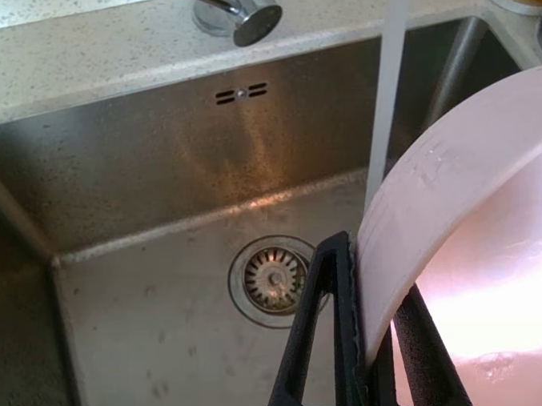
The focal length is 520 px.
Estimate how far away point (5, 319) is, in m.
0.410
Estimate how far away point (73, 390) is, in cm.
50.7
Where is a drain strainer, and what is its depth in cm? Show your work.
Pixel: (273, 259)
Endpoints: (252, 320), (281, 236)
Span in the image = √((281 − 252)² + (320 − 236)²) = 89 px
Physical span ≈ 10.1 cm
Depth = focal length × physical span ÷ span in the image = 520 × 10.1 ÷ 89 = 59.0 cm
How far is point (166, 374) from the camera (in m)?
0.538
